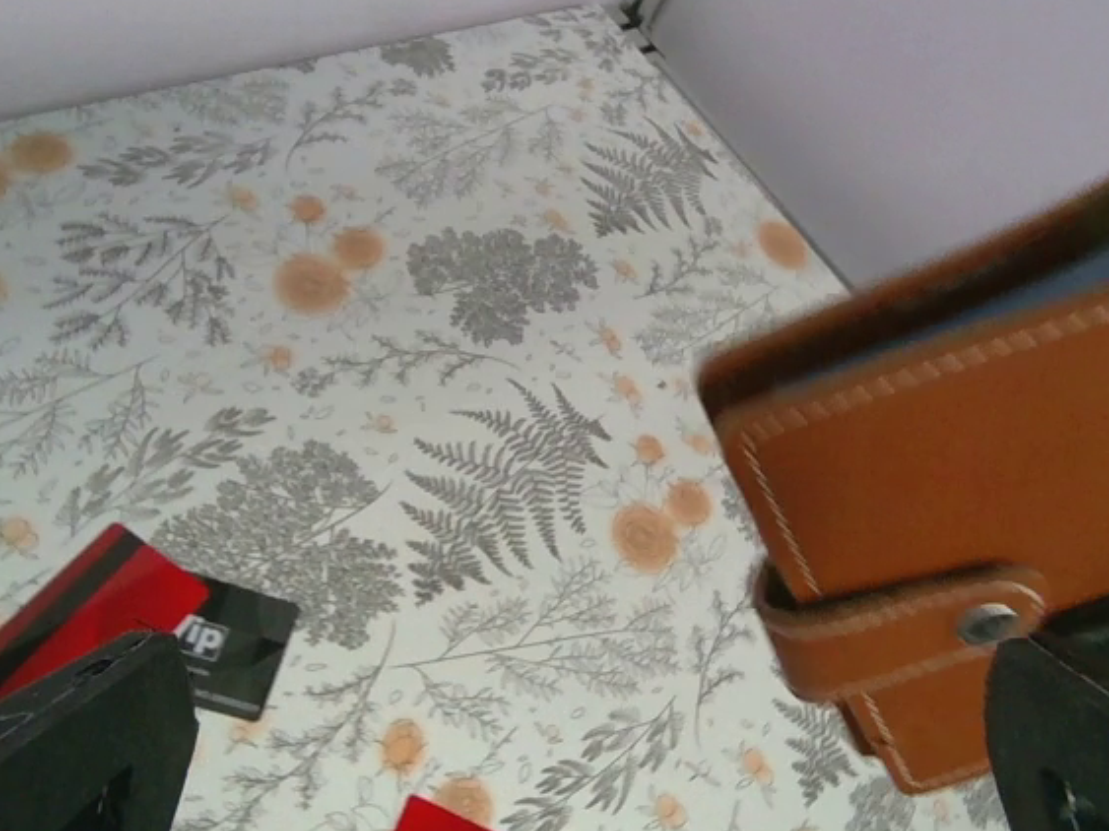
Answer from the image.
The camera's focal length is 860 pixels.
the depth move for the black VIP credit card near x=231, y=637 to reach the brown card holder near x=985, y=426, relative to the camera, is closer
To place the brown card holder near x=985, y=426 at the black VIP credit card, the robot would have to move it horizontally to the left in the image.
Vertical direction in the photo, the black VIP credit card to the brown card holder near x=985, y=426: up.
